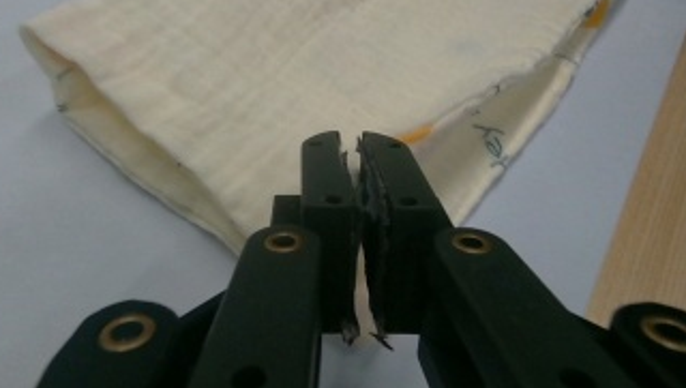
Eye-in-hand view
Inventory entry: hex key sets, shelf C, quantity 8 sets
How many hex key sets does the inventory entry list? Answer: The entry lists 8 sets of hex keys.
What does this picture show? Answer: A black two-fingered gripper reaches toward a folded cream cloth lying on a pale surface, with a strip of wood-look surface at the right.
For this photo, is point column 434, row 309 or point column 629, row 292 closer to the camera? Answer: point column 434, row 309
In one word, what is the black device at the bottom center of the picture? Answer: Gripper
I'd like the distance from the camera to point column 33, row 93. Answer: approximately 15.4cm
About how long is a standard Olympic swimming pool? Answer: A standard Olympic swimming pool is 50 meters long.
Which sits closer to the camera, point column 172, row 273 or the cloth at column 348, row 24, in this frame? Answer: point column 172, row 273
